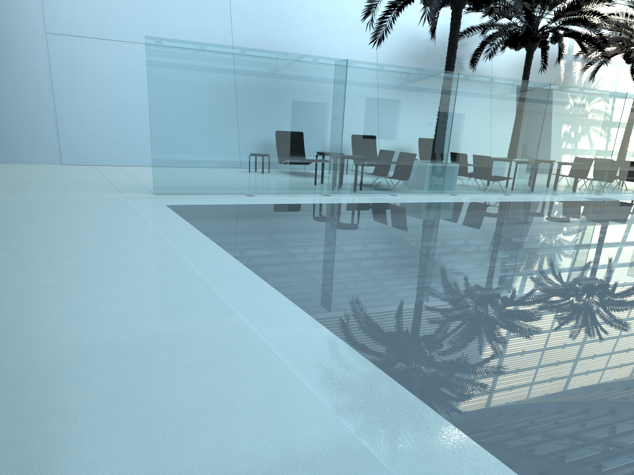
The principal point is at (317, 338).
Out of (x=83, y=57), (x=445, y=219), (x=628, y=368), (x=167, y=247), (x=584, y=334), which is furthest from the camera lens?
(x=83, y=57)

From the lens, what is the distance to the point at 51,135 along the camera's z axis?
47.1 feet

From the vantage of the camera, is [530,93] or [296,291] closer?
[296,291]

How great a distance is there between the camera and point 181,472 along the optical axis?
7.54 feet

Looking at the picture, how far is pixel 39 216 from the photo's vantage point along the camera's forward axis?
24.7 ft

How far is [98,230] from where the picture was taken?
6.86 meters

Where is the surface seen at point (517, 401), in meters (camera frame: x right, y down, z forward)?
(1.18, 0.38, 3.18)

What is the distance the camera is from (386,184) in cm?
1224

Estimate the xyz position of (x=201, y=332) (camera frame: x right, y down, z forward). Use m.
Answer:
(-0.81, -0.04, 3.81)

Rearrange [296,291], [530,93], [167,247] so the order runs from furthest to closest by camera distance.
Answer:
[530,93], [167,247], [296,291]

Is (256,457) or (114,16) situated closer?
(256,457)

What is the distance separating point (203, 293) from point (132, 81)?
42.7 feet

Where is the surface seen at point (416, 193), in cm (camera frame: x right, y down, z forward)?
(235, -340, 1269)

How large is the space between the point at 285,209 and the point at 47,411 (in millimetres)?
7422

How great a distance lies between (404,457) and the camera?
2539 millimetres

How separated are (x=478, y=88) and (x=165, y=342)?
1154cm

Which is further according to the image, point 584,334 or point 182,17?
point 182,17

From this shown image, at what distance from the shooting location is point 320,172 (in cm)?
1146

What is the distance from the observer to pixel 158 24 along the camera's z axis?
15.1m

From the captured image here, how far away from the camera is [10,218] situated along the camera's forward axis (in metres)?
7.26

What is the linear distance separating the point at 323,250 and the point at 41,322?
144 inches

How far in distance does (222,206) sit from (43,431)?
760 cm

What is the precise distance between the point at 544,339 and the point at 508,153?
35.3 feet
